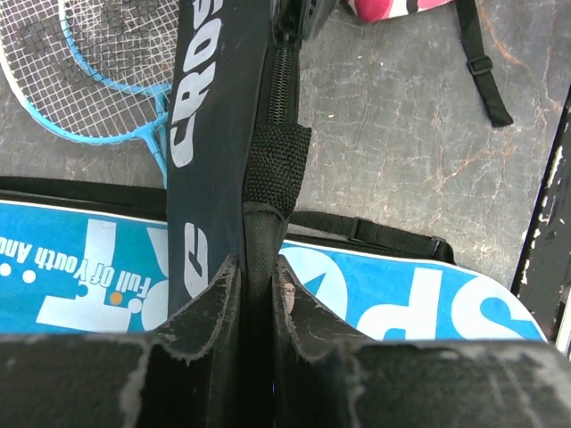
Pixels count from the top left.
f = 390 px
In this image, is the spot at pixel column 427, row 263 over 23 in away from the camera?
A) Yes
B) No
B
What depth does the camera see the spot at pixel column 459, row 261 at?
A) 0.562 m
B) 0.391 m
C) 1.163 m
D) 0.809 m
B
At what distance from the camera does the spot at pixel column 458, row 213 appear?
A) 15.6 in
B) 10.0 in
A
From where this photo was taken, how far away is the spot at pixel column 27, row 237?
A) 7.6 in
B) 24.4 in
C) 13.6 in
C
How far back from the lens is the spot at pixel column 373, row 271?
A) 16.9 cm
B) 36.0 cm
B
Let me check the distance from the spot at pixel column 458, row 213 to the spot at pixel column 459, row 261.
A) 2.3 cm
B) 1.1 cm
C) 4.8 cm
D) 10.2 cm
C
